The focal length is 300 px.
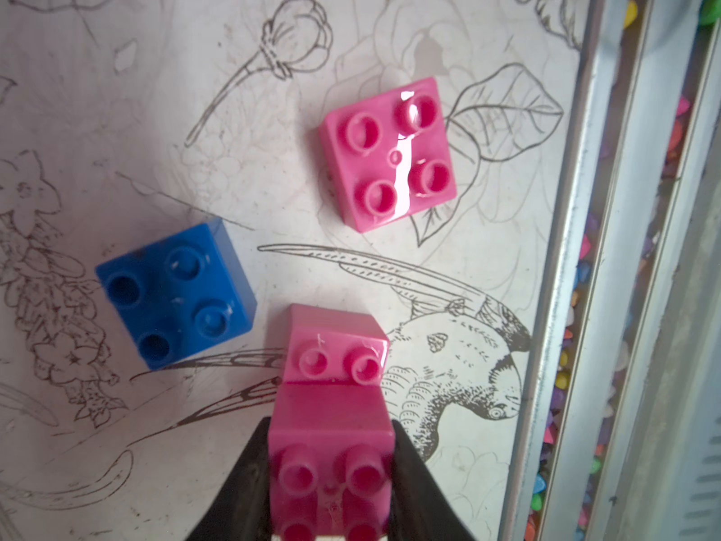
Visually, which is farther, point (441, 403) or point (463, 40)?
point (441, 403)

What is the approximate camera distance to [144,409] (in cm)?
10.3

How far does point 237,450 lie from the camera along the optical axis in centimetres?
11.5

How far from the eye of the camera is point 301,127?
94 millimetres

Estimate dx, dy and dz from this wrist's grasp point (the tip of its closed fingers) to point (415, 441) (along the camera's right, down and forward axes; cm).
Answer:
(3.2, 2.0, 3.8)

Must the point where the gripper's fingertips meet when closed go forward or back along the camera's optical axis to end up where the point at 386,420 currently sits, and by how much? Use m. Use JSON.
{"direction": "back", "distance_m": 0.018}

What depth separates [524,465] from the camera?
0.15 metres

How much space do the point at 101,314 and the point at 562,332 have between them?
0.18m

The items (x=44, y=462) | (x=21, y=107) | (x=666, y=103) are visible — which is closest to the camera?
(x=21, y=107)

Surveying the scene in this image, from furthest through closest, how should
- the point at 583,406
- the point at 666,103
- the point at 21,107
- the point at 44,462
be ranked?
the point at 583,406 > the point at 666,103 > the point at 44,462 > the point at 21,107

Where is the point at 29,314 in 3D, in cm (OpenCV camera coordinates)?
(-10.6, 1.3, 8.7)

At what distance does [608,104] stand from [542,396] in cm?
11.2

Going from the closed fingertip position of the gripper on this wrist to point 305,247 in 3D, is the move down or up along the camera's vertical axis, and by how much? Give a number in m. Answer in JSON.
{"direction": "up", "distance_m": 0.056}

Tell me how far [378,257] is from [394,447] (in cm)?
5.6

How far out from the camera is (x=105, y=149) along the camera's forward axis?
82 millimetres

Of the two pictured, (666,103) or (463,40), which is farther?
(666,103)

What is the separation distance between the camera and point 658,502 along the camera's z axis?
0.18 metres

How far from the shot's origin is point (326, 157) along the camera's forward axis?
9.7 cm

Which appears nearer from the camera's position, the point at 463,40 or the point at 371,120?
the point at 371,120

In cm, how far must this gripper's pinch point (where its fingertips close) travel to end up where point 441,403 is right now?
5.6

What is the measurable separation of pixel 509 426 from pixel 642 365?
6.7cm

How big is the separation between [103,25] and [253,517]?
12.3 centimetres

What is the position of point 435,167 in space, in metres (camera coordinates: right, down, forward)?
(0.020, -0.027, 0.087)

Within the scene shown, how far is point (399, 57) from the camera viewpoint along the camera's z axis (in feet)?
0.32

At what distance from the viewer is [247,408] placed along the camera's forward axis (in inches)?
4.42

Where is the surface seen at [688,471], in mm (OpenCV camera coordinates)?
(165, 95, 173)

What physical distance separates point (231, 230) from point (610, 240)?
0.482 ft
